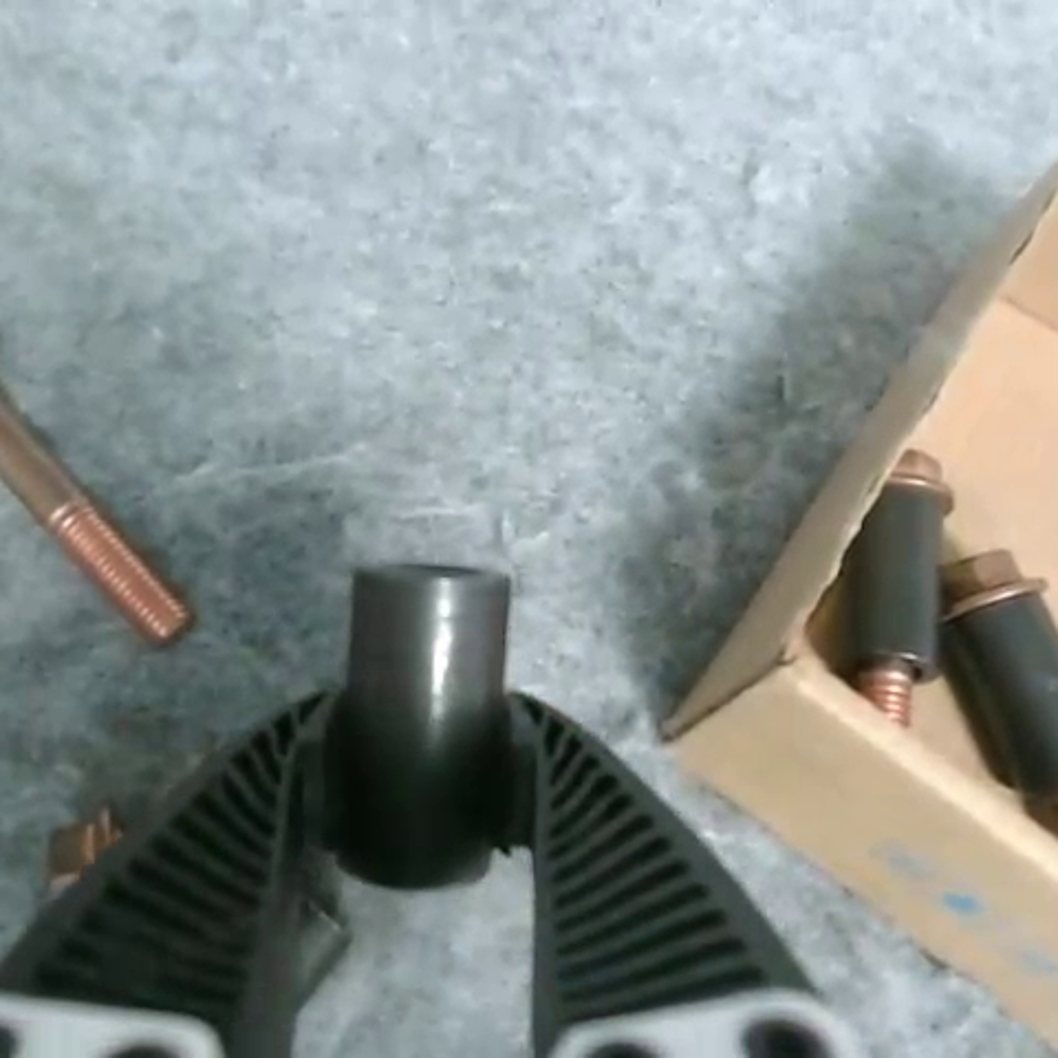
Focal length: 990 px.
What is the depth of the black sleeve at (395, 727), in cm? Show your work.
Real size ~ 2.2 cm
Edge pixels: (329, 727), (510, 727)
Size in the image = 510 - 329 = 181 px
Depth = focal length * real size / size in the image = 990 * 2.2 / 181 = 12.0 cm
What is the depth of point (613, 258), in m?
0.219
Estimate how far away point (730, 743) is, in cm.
15.6
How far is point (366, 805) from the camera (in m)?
0.116
